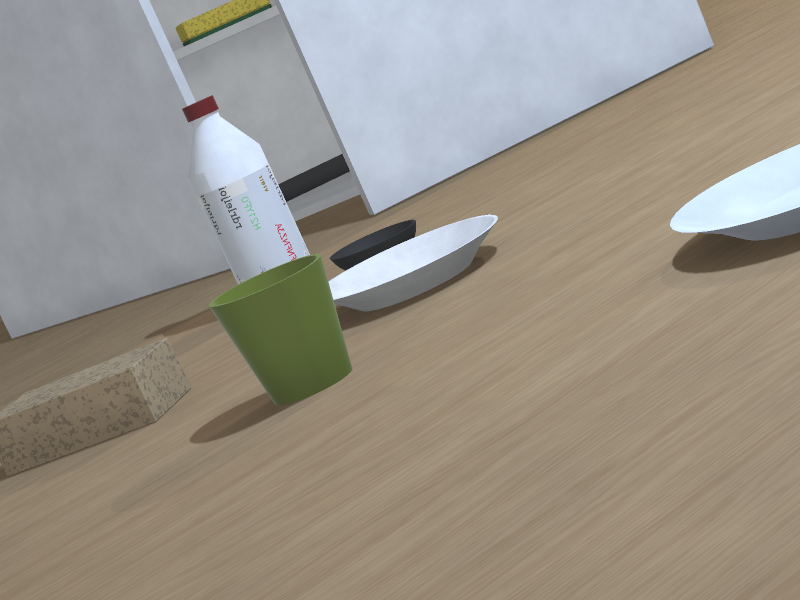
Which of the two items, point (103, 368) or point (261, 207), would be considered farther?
point (261, 207)

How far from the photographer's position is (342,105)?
1795 millimetres

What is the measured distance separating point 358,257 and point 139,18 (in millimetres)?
510

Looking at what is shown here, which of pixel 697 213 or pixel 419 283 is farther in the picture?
pixel 419 283

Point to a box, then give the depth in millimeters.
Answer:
(90, 406), 1254 millimeters

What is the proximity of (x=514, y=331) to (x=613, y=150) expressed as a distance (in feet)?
1.794

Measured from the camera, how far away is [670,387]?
79.6 cm

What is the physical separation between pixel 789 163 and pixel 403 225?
483mm

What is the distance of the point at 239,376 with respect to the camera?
1.278 metres

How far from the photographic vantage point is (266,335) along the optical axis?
109.5 centimetres

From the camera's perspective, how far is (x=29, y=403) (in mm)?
1282

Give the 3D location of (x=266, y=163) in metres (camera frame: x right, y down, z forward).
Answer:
(-0.118, -0.121, 1.554)

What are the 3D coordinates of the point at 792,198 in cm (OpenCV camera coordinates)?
(23.2, -6.0, 104.1)

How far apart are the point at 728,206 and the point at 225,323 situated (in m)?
0.319

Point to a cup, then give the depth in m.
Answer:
[287, 329], 1.093 m

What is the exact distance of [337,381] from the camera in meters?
1.113

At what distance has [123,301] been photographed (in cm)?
201.2

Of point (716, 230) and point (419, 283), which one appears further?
point (419, 283)

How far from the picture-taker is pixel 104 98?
6.228 ft
